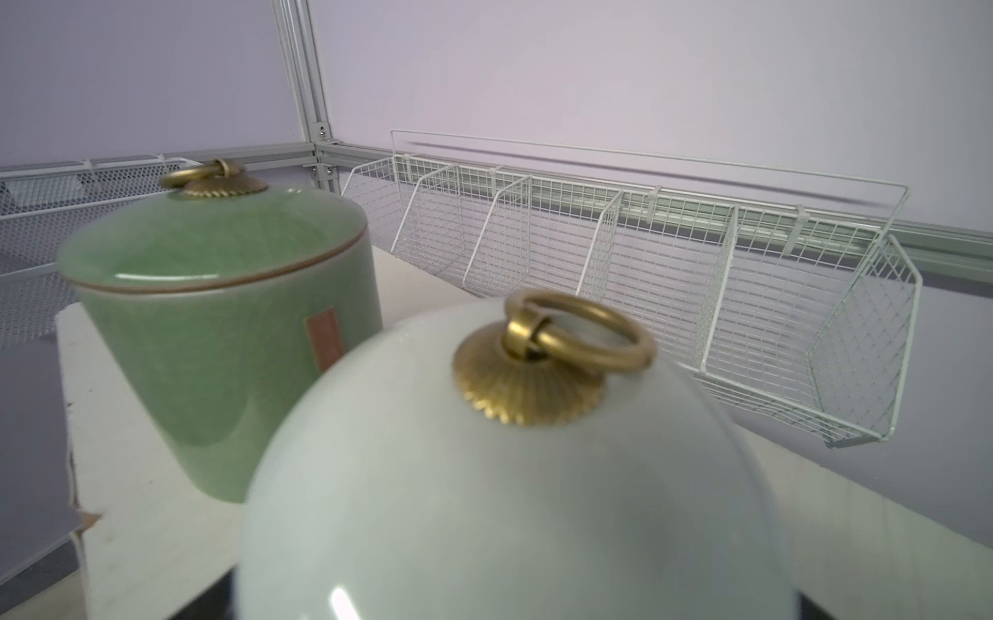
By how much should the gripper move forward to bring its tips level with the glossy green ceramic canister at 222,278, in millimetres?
15 millimetres in the pointing direction.
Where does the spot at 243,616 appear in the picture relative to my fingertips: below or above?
The spot at 243,616 appears below the fingertips in the picture.
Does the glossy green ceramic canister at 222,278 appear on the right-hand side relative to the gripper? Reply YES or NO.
NO
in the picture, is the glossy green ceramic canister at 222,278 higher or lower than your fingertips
In the picture, the glossy green ceramic canister at 222,278 appears higher than the fingertips.
